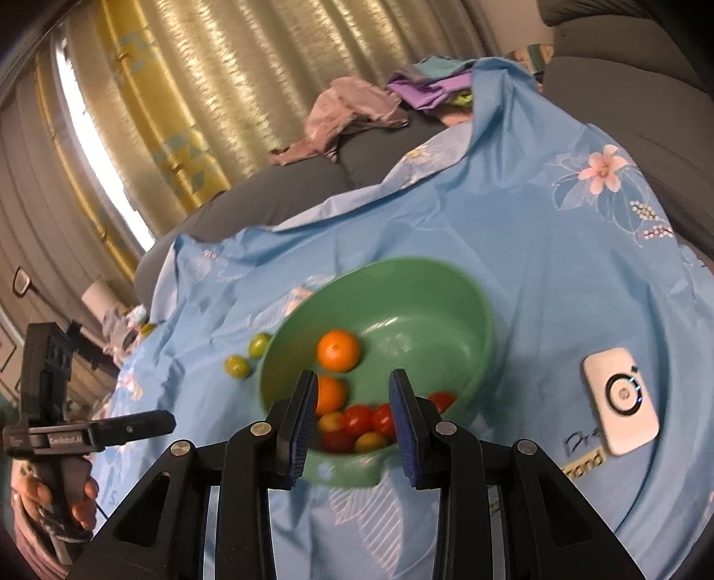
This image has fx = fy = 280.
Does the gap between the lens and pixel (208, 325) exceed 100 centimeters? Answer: no
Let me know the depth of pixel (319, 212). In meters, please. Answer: The depth is 0.611 meters.
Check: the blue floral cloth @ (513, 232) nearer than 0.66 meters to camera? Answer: yes
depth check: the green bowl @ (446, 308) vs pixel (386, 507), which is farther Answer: The more distant is the green bowl @ (446, 308).
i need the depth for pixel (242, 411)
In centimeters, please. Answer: 31.5 centimeters from the camera.
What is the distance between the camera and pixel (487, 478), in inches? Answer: That's 2.5 inches.
